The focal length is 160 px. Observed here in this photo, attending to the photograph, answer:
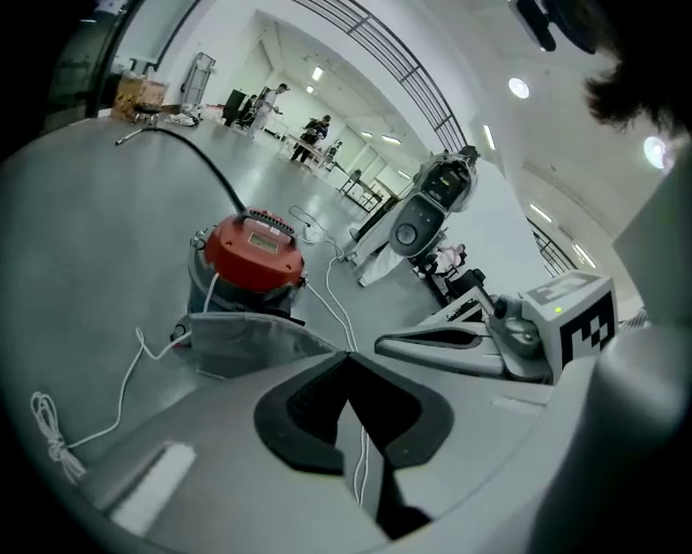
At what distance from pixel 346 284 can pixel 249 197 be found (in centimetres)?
106.7

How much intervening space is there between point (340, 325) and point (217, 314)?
793mm

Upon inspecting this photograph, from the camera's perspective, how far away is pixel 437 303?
311.1 centimetres

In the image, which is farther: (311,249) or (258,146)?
(258,146)

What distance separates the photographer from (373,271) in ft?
4.801

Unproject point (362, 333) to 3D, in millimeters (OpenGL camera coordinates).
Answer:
(110, -384, -1017)

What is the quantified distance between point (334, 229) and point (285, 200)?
0.633 metres

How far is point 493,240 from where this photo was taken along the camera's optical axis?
115.87 inches

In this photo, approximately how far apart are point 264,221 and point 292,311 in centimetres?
55.6

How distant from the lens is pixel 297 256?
0.361m

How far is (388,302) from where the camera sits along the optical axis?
1.604 meters

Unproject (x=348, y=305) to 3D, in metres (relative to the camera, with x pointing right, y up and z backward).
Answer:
(0.021, -0.216, -1.121)

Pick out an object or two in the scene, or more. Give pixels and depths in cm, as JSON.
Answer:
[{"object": "vacuum", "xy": [251, 255], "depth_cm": 26.7}]

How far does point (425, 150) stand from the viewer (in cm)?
363.1

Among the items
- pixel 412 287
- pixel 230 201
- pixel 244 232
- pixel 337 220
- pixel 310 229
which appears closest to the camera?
pixel 244 232

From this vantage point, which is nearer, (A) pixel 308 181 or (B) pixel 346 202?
(A) pixel 308 181

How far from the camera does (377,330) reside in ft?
3.803

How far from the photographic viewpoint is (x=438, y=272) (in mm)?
3183
